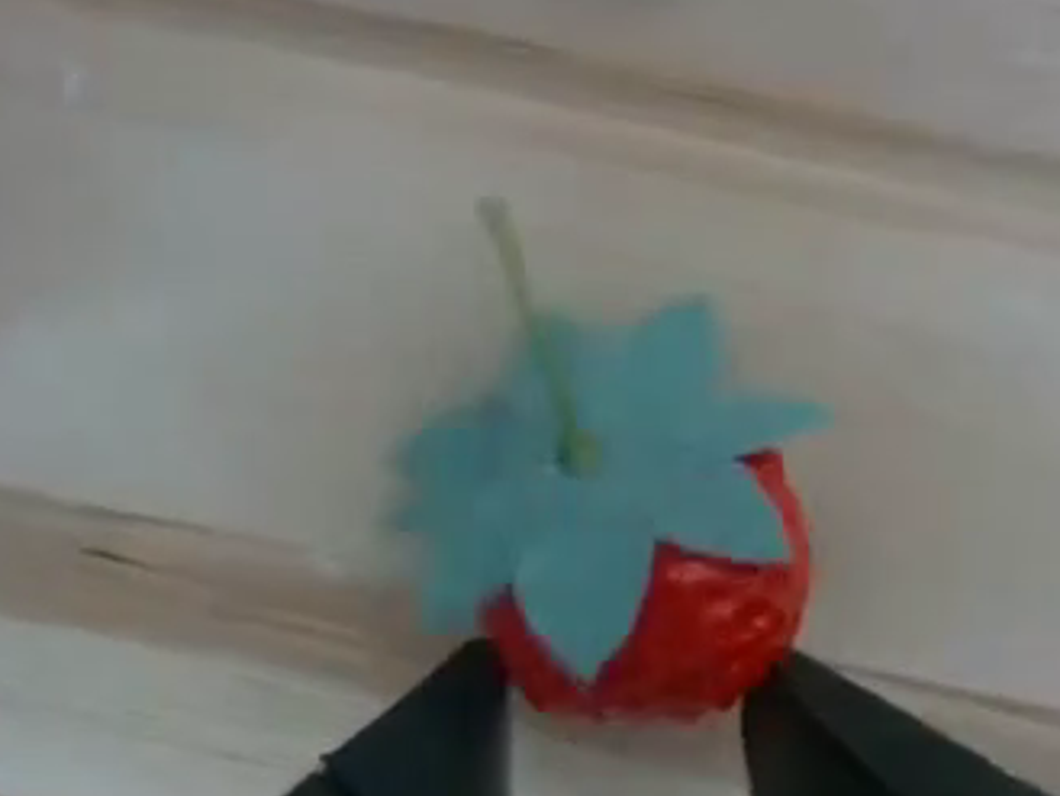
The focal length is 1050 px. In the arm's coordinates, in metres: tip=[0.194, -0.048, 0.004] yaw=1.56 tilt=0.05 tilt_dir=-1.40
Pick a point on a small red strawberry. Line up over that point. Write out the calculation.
Small red strawberry: pixel (652, 597)
Spot straight below the gripper: (630, 686)
Error right in the image ≈ 0.002 m
Error up in the image ≈ 0.014 m
Image right, in the arm's axes = (cos(yaw), sin(yaw)) = (cos(1.56), sin(1.56)) = (0.011, 1.000)
Image up, in the arm's axes = (-sin(yaw), cos(yaw)) = (-1.000, 0.011)
Move = error right × image right + error up × image up = 0.002 × (0.011, 1.000) + 0.014 × (-1.000, 0.011) = (-0.014, 0.002) m
New position = tip + move = (0.194, -0.048) + (-0.014, 0.002) = (0.180, -0.046) m
Length of the move = √((-0.014)² + 0.002²) = 0.014 m
Lined up before the move (within 0.02 m)? 0.014 < 0.02, so yes
